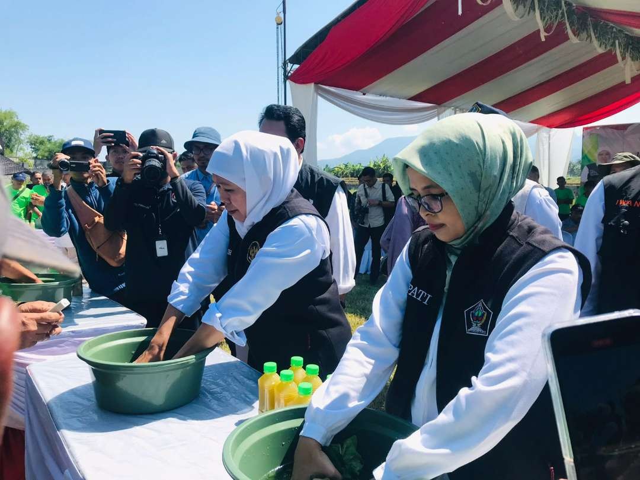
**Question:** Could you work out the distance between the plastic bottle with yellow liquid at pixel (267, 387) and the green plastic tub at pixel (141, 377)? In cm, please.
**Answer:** ~39.7 cm

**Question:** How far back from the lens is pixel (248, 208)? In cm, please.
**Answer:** Roughly 236.0 cm from the viewpoint.

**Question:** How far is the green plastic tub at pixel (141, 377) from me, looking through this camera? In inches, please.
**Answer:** About 78.9 in from the camera.

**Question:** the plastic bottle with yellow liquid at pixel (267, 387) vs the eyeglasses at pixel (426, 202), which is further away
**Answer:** The plastic bottle with yellow liquid, it's more distant.

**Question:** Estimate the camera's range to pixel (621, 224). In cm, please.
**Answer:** Its depth is about 257.2 cm.

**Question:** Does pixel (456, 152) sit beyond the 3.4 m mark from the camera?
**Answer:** No.

